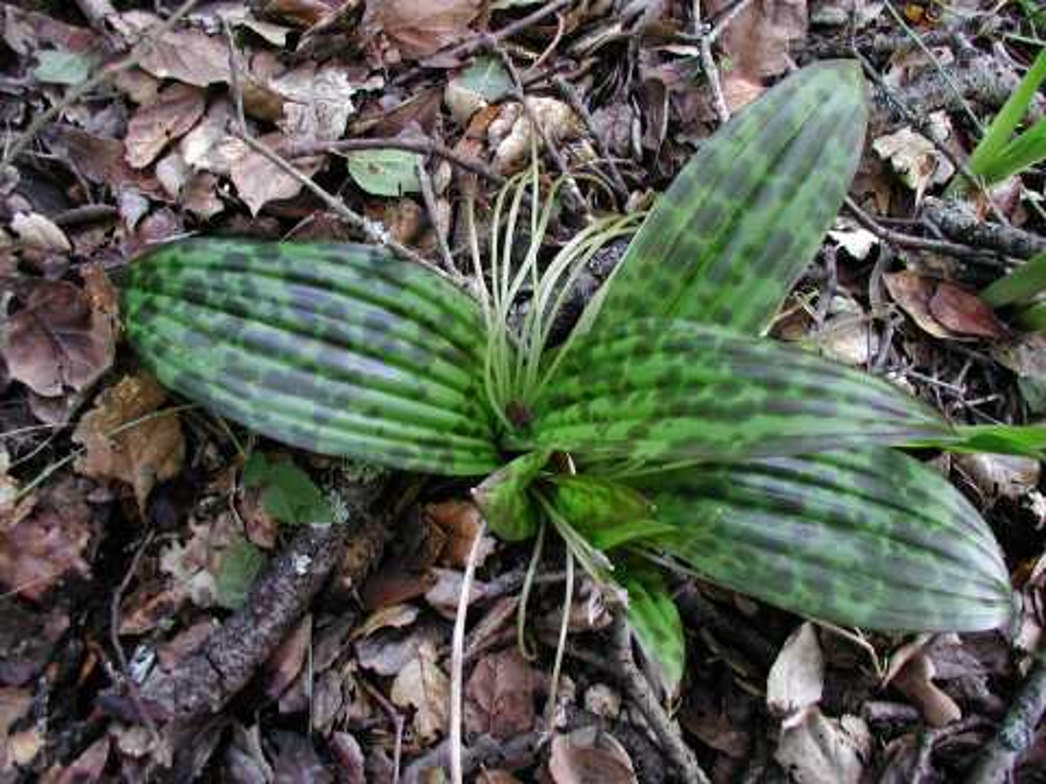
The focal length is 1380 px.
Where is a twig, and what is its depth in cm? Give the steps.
Pixel: (310, 181)
Opposite edges: (225, 38), (458, 282)
Size in the image = √((458 − 225)² + (282 − 38)²) = 337 px
Physical size ≈ 11.8 cm
Distance = focal length × physical size / size in the image = 1380 × 11.8 / 337 = 48.3 cm
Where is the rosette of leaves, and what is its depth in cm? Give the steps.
Pixel: (613, 384)
Opposite edges: (129, 273), (986, 528)
Size in the image = √((986 − 129)² + (528 − 273)²) = 894 px
Physical size ≈ 28.5 cm
Distance = focal length × physical size / size in the image = 1380 × 28.5 / 894 = 44.0 cm
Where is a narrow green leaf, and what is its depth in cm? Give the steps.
Pixel: (713, 397)
Opposite edges: (543, 393), (949, 427)
Size in the image = √((949 − 543)² + (427 − 393)²) = 407 px
Physical size ≈ 12.0 cm
Distance = focal length × physical size / size in the image = 1380 × 12.0 / 407 = 40.7 cm
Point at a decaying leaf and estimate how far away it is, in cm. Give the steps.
Pixel: (131, 436)
Opposite edges: (125, 377), (140, 508)
Size in the image = √((140 − 125)² + (508 − 377)²) = 132 px
Physical size ≈ 4.5 cm
Distance = focal length × physical size / size in the image = 1380 × 4.5 / 132 = 47.0 cm
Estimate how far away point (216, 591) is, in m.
0.47
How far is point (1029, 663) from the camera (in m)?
0.48
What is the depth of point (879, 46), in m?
0.59
